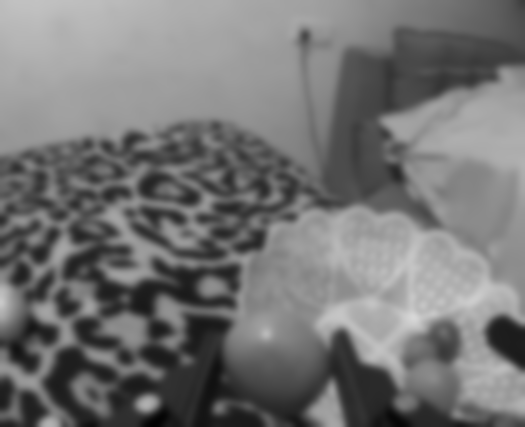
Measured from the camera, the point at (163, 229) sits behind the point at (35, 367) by 14.1 centimeters.
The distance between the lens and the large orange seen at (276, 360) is 10.0 centimeters.
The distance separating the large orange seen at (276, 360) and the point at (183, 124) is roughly 52.3 centimeters.
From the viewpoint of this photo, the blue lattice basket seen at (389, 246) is 28.6 centimeters away.
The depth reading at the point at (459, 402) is 17.7 centimeters.
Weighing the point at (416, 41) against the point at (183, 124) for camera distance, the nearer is the point at (183, 124).
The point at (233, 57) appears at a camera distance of 116.1 centimeters.
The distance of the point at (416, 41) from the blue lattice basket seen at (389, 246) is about 123.1 centimeters.
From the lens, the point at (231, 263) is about 29.2 centimeters away.
